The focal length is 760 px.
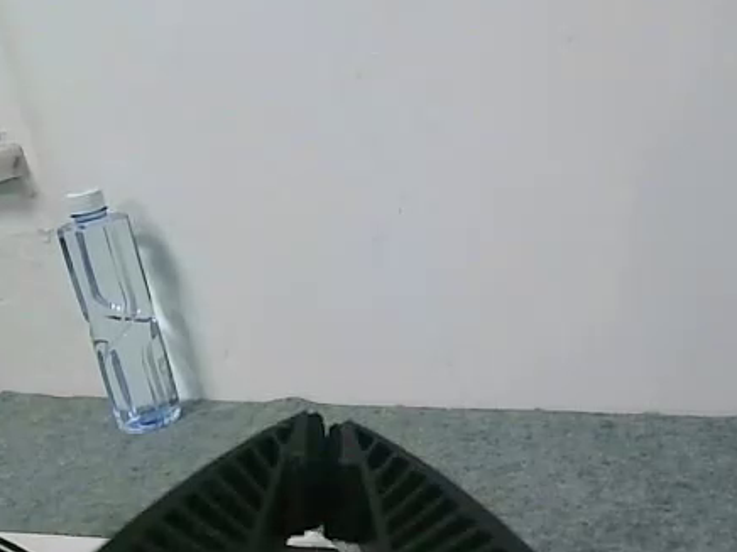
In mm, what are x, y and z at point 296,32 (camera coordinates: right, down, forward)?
(-56, -192, 608)

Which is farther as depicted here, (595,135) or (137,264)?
(137,264)

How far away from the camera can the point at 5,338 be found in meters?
0.840

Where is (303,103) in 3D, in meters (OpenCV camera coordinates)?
(-0.053, -0.140, 0.626)

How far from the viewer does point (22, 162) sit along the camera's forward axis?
0.756 m

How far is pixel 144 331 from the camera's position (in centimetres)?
71.8

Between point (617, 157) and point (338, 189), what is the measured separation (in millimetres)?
225

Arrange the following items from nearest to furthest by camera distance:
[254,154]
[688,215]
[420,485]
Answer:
[420,485] < [688,215] < [254,154]

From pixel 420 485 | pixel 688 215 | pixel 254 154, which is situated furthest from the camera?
pixel 254 154

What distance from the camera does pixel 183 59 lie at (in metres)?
0.654

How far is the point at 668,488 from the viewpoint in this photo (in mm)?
507

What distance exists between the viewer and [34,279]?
2.623ft

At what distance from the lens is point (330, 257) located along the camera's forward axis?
2.179ft

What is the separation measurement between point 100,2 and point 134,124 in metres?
0.103

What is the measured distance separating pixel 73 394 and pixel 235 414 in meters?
0.222

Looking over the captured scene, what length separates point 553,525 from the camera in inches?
19.42

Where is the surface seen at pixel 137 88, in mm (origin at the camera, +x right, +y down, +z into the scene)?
(-202, -164, 680)

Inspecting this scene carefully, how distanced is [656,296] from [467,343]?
0.517 ft

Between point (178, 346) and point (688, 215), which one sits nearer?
point (688, 215)

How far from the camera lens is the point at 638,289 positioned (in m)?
0.575

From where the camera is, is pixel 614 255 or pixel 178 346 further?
pixel 178 346

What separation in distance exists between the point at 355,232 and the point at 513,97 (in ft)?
0.566

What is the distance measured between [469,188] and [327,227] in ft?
0.430
